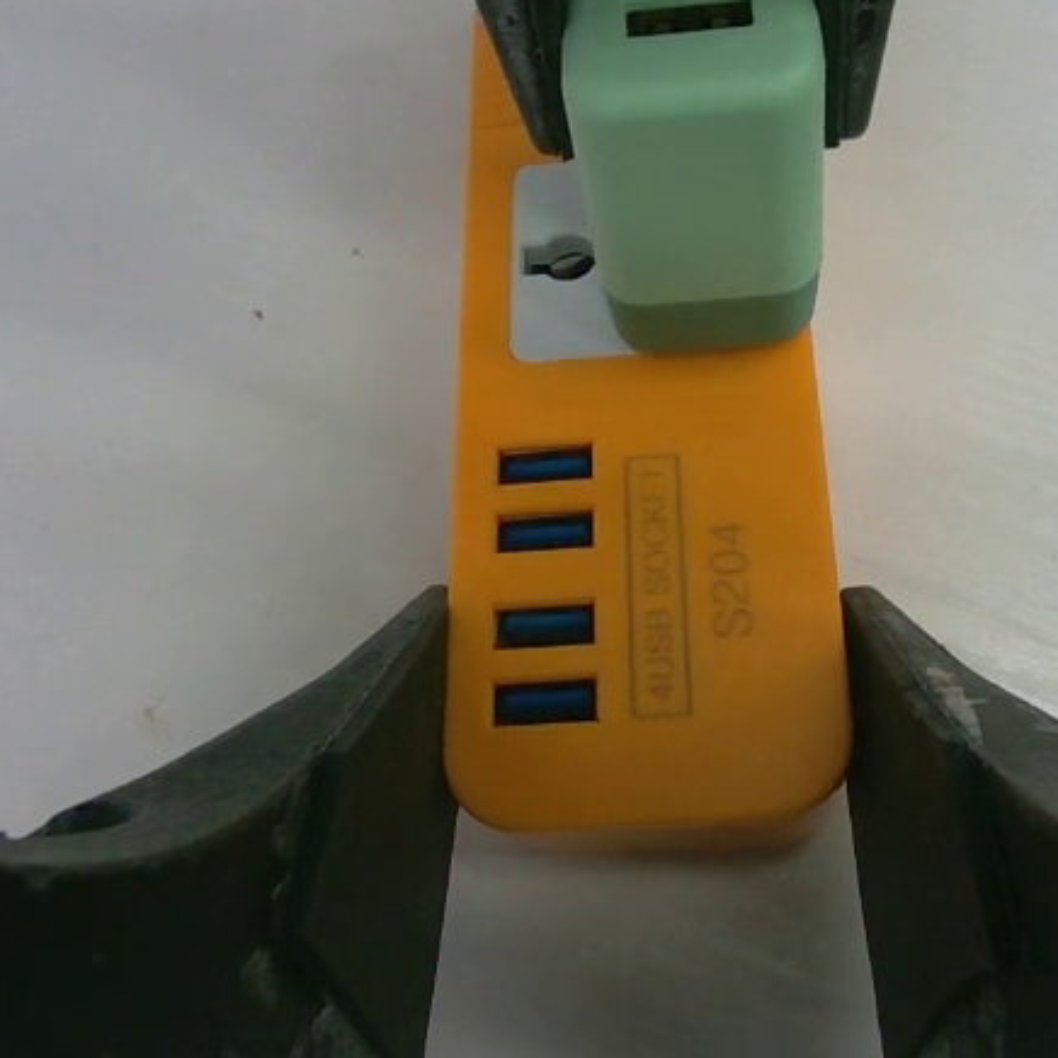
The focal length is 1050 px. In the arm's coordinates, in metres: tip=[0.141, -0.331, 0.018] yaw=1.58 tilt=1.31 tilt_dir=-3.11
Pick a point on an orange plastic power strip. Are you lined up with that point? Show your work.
Orange plastic power strip: pixel (644, 634)
Spot straight below the gripper: (658, 610)
Offset right in the image ~ 0.001 m
Offset up in the image ~ -0.009 m
Image right, in the arm's axes = (cos(yaw), sin(yaw)) = (cos(1.58), sin(1.58)) = (-0.009, 1.000)
Image up, in the arm's axes = (-sin(yaw), cos(yaw)) = (-1.000, -0.009)
Move = offset right * image right + offset up * image up = 0.001 * (-0.009, 1.000) + (-0.009) * (-1.000, -0.009) = (0.009, 0.001) m
New position = tip + move = (0.141, -0.331) + (0.009, 0.001) = (0.150, -0.330) m
Distance to move = sqrt(0.009**2 + 0.001**2) = 0.009 m
Lined up (within 0.02 m)? 0.009 < 0.02, so yes
